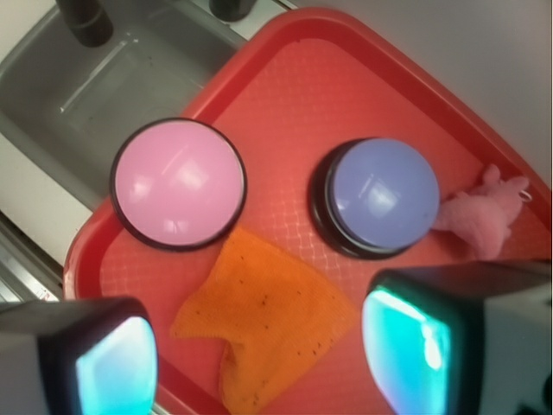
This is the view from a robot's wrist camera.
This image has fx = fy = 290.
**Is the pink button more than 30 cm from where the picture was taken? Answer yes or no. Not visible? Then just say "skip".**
no

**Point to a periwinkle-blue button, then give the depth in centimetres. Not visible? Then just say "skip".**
384,193, 17.5 cm

